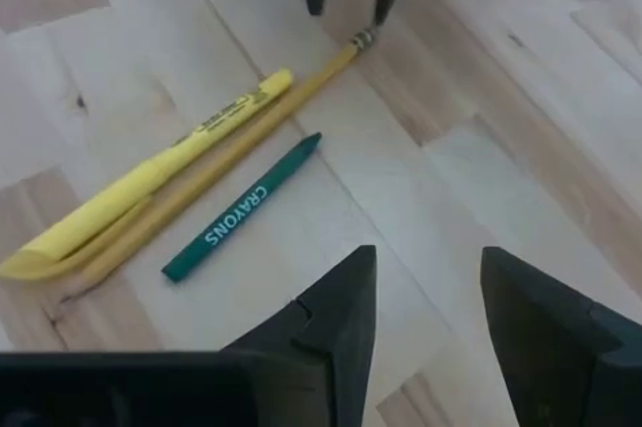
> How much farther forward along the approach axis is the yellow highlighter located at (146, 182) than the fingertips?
7.3 cm
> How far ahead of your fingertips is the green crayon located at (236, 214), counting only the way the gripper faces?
7.2 cm
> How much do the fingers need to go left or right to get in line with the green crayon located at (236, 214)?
7.4 cm left
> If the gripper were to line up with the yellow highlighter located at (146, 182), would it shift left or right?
Left
